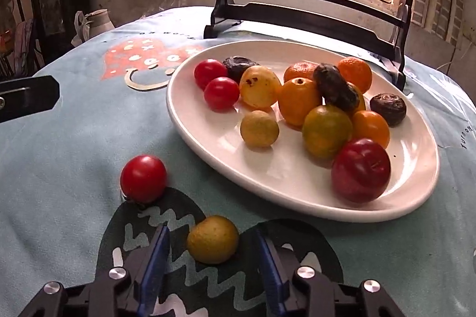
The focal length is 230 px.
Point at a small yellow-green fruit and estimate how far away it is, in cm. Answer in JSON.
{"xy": [212, 239], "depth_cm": 10.9}
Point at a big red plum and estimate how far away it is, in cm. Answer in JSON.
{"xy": [360, 168], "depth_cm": 10.9}
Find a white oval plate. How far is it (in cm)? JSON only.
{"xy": [289, 182], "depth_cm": 14.5}
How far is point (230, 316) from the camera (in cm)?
10.2
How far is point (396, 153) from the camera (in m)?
0.16
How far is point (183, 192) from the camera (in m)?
0.15
